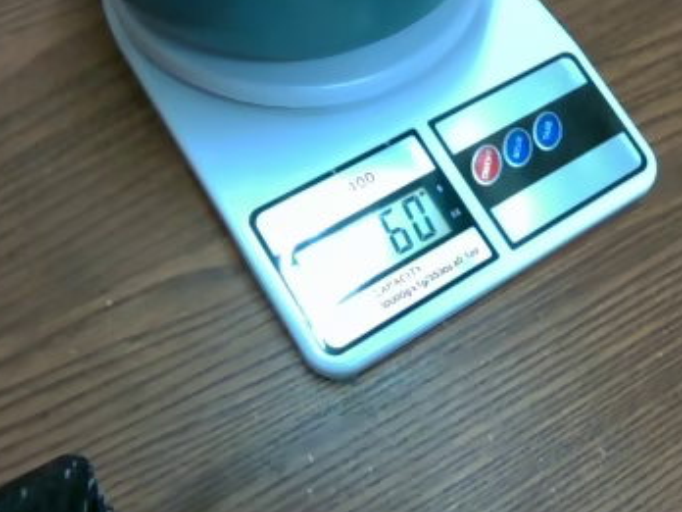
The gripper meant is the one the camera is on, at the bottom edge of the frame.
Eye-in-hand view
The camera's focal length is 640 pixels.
What lateral correction lines the TCP up with the bowl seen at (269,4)?
To line the gripper up with the bowl, it needs to move 37 mm left.
What lateral correction lines the TCP up with the white scale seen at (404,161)?
To line the gripper up with the white scale, it needs to move 3 mm left.
How far does the hand have to reach forward to get level with the bowl?
The along-axis distance from the fingertips to the bowl works out to 107 mm.
How far away along the pointing direction is the white scale from the gripper fingertips?
The along-axis distance from the fingertips to the white scale works out to 148 mm.
